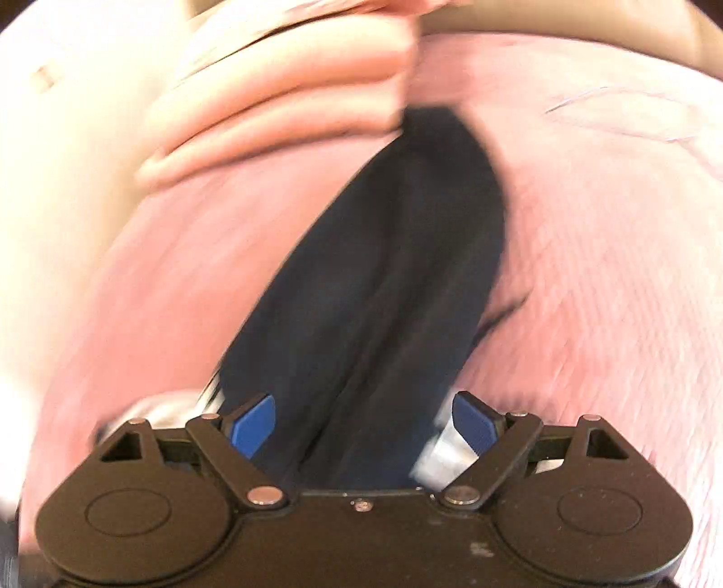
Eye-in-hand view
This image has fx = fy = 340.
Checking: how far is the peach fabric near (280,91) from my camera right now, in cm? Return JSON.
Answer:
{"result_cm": 46.8}
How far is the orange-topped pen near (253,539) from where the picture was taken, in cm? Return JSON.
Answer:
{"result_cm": null}
